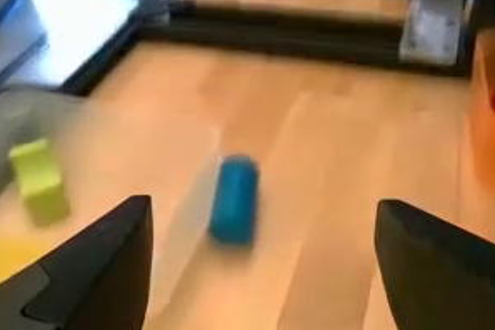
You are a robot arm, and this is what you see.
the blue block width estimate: 30 mm
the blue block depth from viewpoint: 364 mm
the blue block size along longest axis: 66 mm
